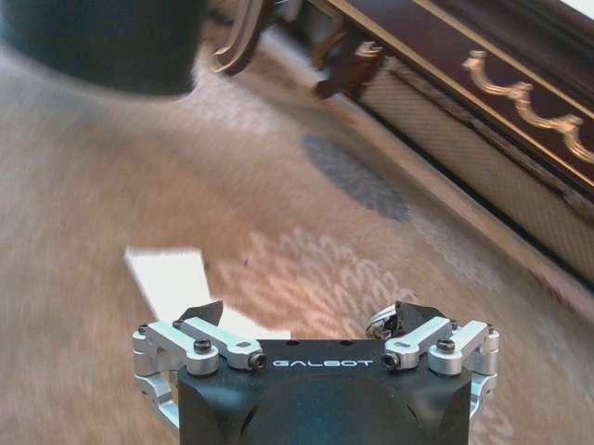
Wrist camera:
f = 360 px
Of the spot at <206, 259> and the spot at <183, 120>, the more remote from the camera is the spot at <183, 120>.
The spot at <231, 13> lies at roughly 158 centimetres from the camera.
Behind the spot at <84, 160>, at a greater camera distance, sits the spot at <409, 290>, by 22 centimetres.
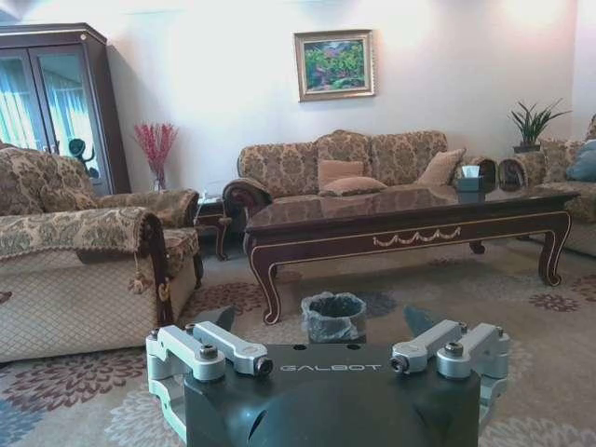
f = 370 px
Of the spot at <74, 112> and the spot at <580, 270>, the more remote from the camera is the spot at <74, 112>.
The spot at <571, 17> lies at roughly 382 centimetres from the camera.
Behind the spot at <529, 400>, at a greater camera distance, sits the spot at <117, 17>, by 231 centimetres.
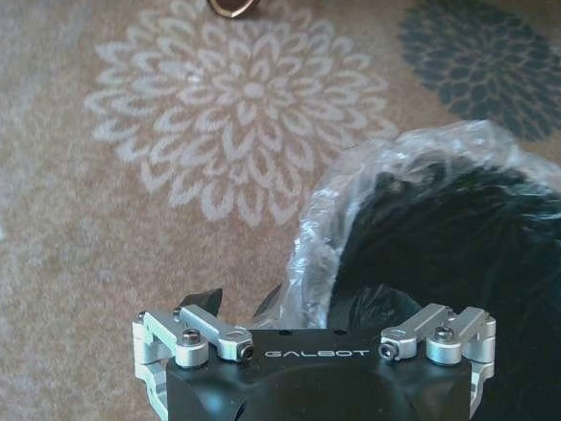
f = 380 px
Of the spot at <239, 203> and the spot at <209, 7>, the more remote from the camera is the spot at <209, 7>.
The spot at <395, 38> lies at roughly 69 centimetres from the camera.
